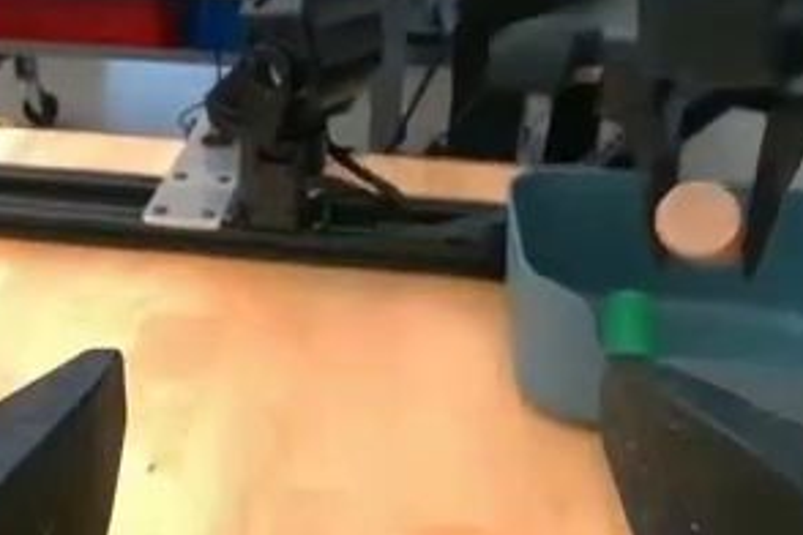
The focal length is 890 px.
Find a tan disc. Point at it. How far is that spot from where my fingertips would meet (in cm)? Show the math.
Where the fingertips would meet: at (365, 407), depth ≈ 11.0 cm
Tan disc: at (700, 222), depth ≈ 36.1 cm
Forward = object depth - fingertip depth = 36.1 - 11.0 = 25.1 cm
Right of the fingertips ≈ 16.1 cm
Down from the fingertips ≈ -3.1 cm
Distance = sqrt(forward^2 + right^2 + down^2) = sqrt(25.1^2 + 16.1^2 + (-3.1)^2) = 30.0 cm
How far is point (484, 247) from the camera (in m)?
0.548
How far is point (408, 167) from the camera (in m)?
0.680
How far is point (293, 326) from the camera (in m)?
0.499
